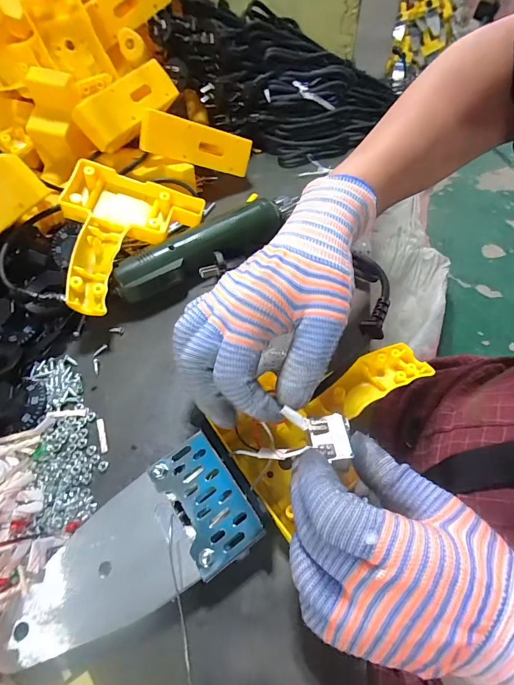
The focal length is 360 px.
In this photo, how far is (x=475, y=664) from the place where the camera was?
156mm

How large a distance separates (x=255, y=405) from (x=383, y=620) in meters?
0.111

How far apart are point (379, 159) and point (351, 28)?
19.31 inches

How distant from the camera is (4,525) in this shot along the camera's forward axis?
0.771 feet

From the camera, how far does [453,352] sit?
1.194 m

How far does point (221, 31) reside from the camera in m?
0.458

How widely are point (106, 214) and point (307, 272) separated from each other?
279 mm

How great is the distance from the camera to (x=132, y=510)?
23.1 centimetres

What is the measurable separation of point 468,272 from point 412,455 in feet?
4.242

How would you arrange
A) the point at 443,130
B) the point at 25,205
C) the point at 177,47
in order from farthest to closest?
the point at 177,47 > the point at 25,205 > the point at 443,130

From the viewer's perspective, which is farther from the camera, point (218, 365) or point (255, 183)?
point (255, 183)

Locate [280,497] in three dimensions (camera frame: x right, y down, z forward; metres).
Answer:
(0.016, 0.105, 0.244)

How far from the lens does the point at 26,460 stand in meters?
0.263

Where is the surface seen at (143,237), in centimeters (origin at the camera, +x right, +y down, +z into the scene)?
(-11.2, -10.4, 35.7)

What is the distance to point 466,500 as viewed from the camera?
0.286 meters

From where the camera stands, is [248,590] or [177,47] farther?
[177,47]

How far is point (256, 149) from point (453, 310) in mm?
1072

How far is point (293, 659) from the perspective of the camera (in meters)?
0.201

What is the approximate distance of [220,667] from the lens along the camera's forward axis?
0.654ft

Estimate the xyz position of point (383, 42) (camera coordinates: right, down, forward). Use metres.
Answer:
(0.208, -0.491, 0.592)

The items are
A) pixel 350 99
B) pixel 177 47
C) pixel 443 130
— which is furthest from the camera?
pixel 350 99

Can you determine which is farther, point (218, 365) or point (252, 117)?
point (252, 117)

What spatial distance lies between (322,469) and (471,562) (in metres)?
0.072
